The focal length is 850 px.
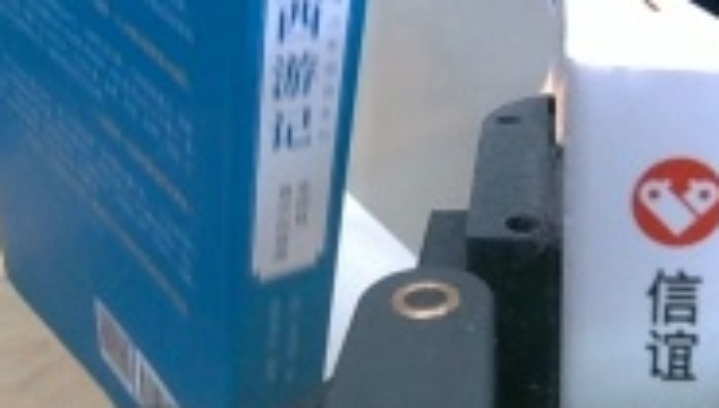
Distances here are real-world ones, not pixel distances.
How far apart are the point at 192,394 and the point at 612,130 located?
0.214 m

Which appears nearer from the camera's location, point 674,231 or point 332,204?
point 674,231

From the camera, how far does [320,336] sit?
0.241 m

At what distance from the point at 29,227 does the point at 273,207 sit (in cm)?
16.7

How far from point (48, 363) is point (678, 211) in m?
0.320

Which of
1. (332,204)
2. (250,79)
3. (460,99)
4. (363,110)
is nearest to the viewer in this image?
(250,79)

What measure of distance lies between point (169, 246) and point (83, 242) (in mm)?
68

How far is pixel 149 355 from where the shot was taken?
0.284 metres

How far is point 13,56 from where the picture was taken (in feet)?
0.955

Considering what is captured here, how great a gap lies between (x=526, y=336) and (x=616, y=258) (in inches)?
0.70

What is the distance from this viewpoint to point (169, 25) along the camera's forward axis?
20.1 cm

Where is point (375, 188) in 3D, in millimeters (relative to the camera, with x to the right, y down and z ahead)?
(9, -8, 421)

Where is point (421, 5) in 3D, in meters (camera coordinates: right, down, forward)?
(0.026, -0.083, 0.353)

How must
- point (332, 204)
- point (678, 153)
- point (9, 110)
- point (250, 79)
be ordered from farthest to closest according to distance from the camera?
1. point (9, 110)
2. point (332, 204)
3. point (250, 79)
4. point (678, 153)

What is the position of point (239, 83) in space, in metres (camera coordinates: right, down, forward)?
(-0.024, -0.025, 0.184)

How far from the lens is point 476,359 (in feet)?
0.219

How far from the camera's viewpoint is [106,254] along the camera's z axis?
11.20 inches

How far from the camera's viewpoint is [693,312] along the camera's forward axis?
6.9 cm

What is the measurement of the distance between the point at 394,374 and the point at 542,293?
2.2cm

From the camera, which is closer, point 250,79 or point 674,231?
point 674,231

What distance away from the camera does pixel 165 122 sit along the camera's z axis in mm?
219

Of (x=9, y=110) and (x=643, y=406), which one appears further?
(x=9, y=110)

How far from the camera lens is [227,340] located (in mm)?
228
